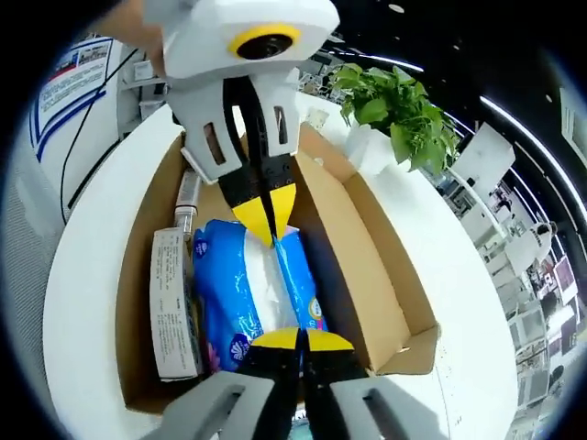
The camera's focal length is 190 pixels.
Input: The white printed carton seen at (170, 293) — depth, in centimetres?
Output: 10.6 centimetres
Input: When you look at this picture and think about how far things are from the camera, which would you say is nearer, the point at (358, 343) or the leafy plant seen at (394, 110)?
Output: the point at (358, 343)
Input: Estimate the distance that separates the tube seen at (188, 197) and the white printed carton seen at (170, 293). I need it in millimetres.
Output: 137 millimetres
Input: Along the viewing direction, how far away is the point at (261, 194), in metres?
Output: 0.129 metres
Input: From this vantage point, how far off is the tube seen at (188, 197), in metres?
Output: 0.202 metres
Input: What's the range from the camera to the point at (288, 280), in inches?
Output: 5.2 inches
